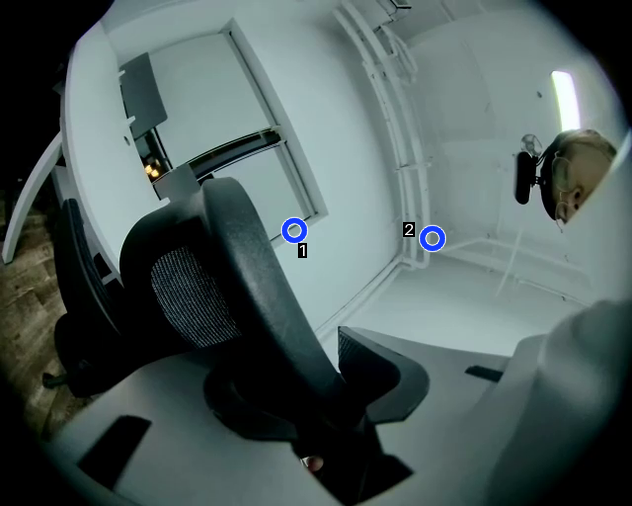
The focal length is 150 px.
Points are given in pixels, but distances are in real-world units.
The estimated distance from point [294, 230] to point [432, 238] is 211 cm.
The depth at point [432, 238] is 197 cm.
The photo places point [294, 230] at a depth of 122 cm.
